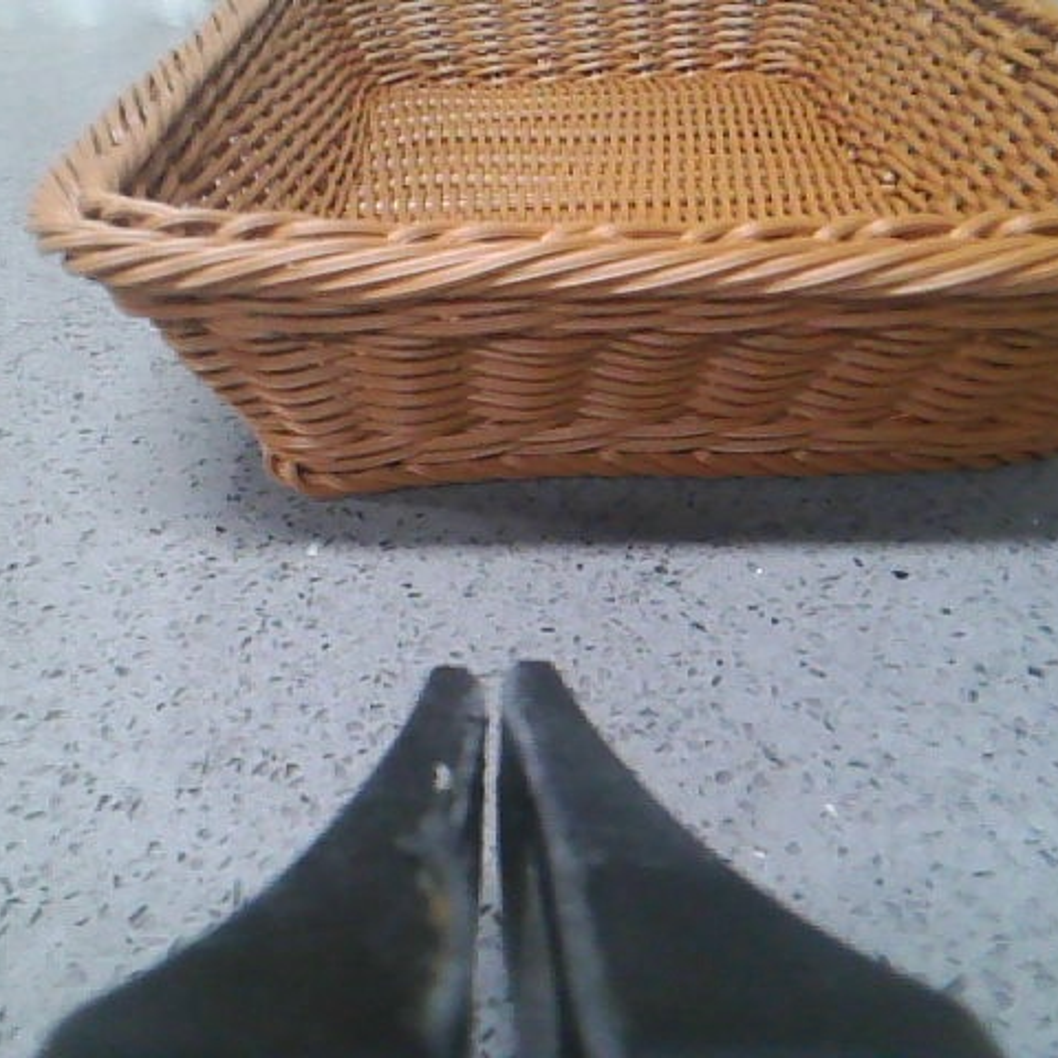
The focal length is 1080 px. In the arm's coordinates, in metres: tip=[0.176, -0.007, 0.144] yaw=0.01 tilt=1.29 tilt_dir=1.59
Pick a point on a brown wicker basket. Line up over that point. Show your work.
Brown wicker basket: at (662, 329)
Where the gripper would land: (474, 995)
Offset right in the image ≈ 0.030 m
Offset up in the image ≈ 0.091 m
Image right, in the arm's axes = (cos(yaw), sin(yaw)) = (cos(0.01), sin(0.01)) = (1.000, 0.010)
Image up, in the arm's axes = (-sin(yaw), cos(yaw)) = (-0.010, 1.000)
Move = offset right * image right + offset up * image up = 0.030 * (1.000, 0.010) + 0.091 * (-0.010, 1.000) = (0.029, 0.091) m
Goal = tip + move = (0.176, -0.007) + (0.029, 0.091) = (0.205, 0.084) m
Distance to move = sqrt(0.029^2 + 0.091^2) = 0.096 m
Lined up already (within 0.02 m)? 0.096 >= 0.02, so no
